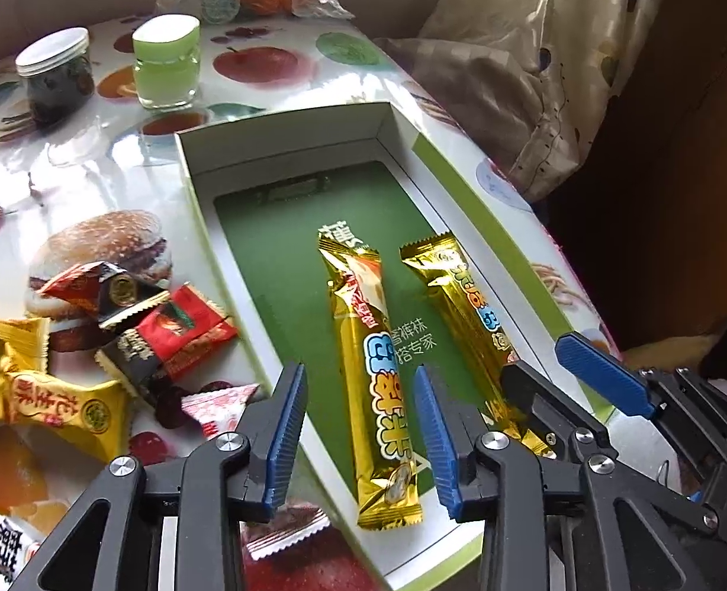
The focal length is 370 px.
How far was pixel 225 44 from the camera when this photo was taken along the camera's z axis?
29.1 centimetres

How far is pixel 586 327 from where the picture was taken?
221mm

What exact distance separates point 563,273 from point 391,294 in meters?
0.142

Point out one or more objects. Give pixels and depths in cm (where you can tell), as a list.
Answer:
- green jar (166,60): 19.0 cm
- dark jar (56,75)
- open green box (296,137): 21.5 cm

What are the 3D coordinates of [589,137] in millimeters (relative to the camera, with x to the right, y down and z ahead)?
(394, -268, 499)

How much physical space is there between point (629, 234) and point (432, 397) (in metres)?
0.869

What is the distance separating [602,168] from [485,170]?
592 millimetres

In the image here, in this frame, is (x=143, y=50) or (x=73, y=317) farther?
(x=143, y=50)

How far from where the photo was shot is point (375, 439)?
0.133 metres

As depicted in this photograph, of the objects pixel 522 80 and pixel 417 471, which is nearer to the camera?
pixel 417 471

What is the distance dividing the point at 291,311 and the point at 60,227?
0.506ft

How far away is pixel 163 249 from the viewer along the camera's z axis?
0.173 metres

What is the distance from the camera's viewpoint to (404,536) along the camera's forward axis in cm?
13.6

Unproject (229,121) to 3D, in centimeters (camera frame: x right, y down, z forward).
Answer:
(-7.5, -9.7, 17.7)

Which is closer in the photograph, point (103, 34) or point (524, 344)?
point (524, 344)

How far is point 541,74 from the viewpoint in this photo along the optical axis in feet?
1.446

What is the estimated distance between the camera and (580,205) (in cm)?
75.5

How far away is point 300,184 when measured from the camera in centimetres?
21.4
